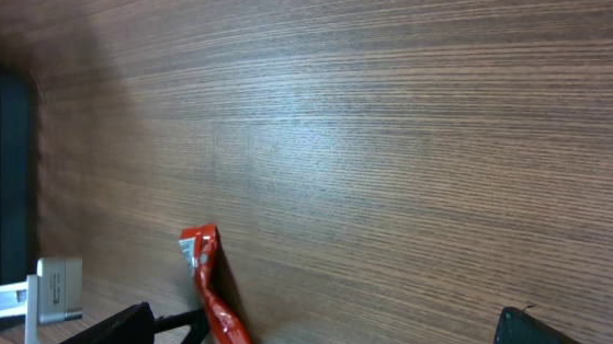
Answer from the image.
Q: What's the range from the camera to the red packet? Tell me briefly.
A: About 294mm.
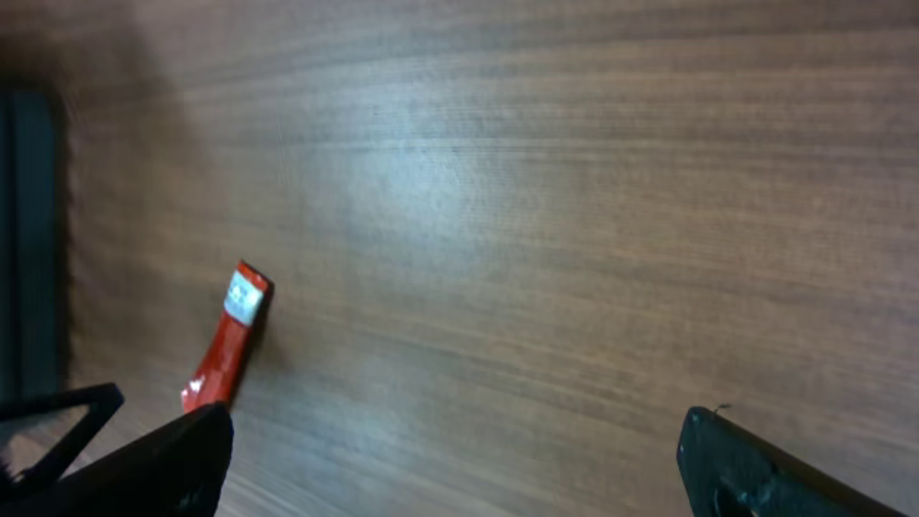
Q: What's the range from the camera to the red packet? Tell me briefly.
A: About 316mm.
